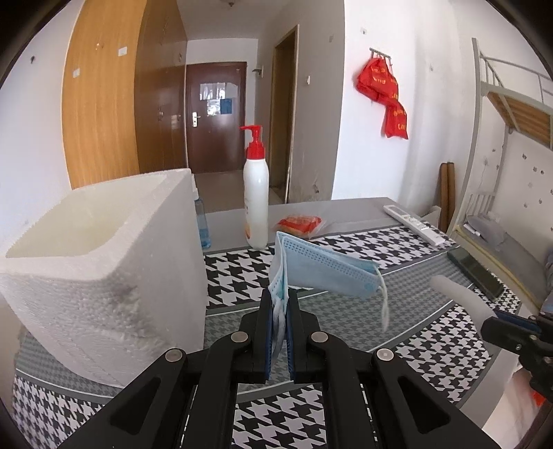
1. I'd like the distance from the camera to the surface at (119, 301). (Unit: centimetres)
7.2 cm.
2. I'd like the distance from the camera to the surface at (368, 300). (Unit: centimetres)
26.6 cm.
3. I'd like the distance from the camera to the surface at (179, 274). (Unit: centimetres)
15.2 cm.
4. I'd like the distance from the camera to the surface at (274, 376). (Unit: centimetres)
17.8 cm.
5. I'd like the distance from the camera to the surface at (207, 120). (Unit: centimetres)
304.6 cm.
